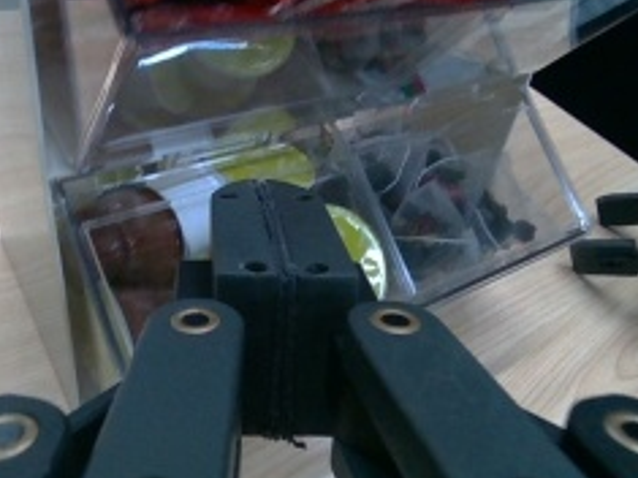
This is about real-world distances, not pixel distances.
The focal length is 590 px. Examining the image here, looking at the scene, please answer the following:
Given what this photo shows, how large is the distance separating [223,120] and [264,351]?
0.13 meters

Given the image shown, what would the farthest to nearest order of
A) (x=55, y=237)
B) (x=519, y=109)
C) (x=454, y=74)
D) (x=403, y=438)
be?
(x=519, y=109)
(x=454, y=74)
(x=55, y=237)
(x=403, y=438)

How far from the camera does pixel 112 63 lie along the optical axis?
12.5 cm

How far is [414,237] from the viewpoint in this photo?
29.5cm

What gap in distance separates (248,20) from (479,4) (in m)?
0.08

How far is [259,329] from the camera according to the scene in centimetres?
8.9

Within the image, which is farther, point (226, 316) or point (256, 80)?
point (256, 80)

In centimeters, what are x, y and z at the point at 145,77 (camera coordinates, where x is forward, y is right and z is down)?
(13.8, -4.2, -3.9)

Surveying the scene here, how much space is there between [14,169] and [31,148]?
42 mm

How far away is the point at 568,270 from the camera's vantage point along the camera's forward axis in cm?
44.6

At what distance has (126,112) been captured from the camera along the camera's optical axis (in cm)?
15.4

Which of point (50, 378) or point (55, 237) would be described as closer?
point (55, 237)

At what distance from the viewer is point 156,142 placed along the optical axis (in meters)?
0.19

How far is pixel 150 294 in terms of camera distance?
0.713 ft

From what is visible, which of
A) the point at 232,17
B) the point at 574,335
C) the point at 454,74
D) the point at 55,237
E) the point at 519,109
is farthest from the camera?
the point at 574,335

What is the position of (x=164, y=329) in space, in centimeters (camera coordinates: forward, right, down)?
(7.2, -2.0, 1.2)

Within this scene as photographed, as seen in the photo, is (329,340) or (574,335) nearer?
(329,340)

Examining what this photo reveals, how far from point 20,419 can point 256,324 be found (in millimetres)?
38

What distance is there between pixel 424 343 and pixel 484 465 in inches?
0.82

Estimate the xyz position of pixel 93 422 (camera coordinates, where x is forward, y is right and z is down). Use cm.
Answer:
(6.7, -2.7, 2.2)

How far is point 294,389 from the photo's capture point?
9.2 centimetres

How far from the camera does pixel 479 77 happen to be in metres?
0.29
